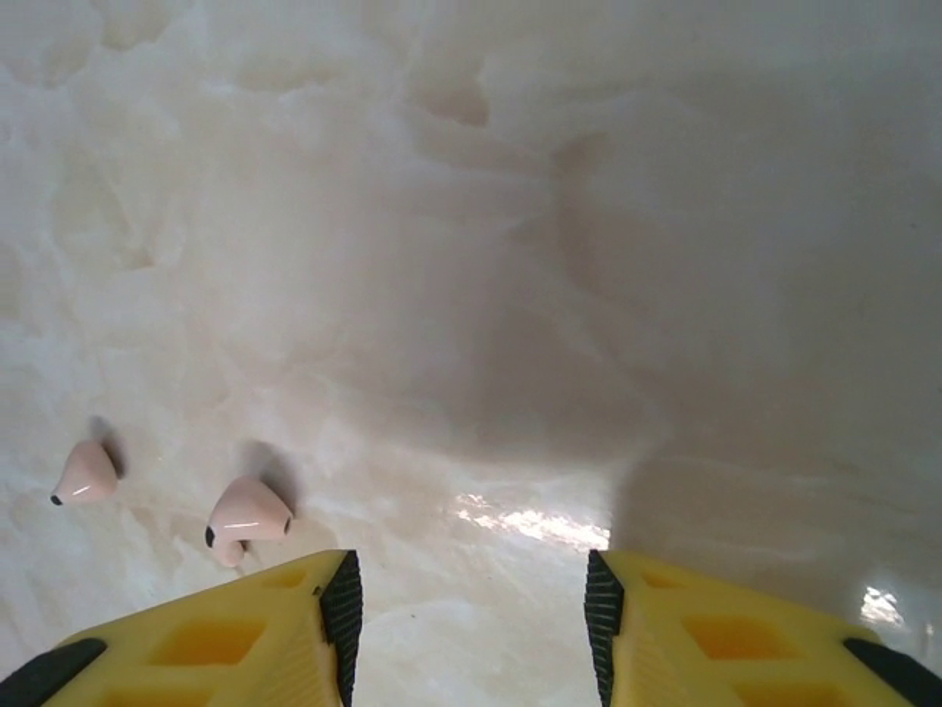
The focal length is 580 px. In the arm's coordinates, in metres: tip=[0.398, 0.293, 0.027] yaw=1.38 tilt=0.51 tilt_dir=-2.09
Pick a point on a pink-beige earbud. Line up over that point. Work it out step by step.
Pink-beige earbud: pixel (246, 514)
Spot straight below the gripper: (513, 530)
Offset right in the image ≈ -0.057 m
Offset up in the image ≈ -0.006 m (measured parallel to the ground, though from here the point appears above the landing spot)
Image right, in the arm's axes = (cos(yaw), sin(yaw)) = (cos(1.38), sin(1.38)) = (0.190, 0.982)
Image up, in the arm's axes = (-sin(yaw), cos(yaw)) = (-0.982, 0.190)
Move = offset right × image right + offset up × image up = -0.057 × (0.190, 0.982) + (-0.006) × (-0.982, 0.190) = (-0.005, -0.057) m
Goal = tip + move = (0.398, 0.293) + (-0.005, -0.057) = (0.393, 0.236) m
Length of the move = √((-0.005)² + (-0.057)²) = 0.057 m
Already lined up (within 0.02 m)? 0.057 ≥ 0.02, so no
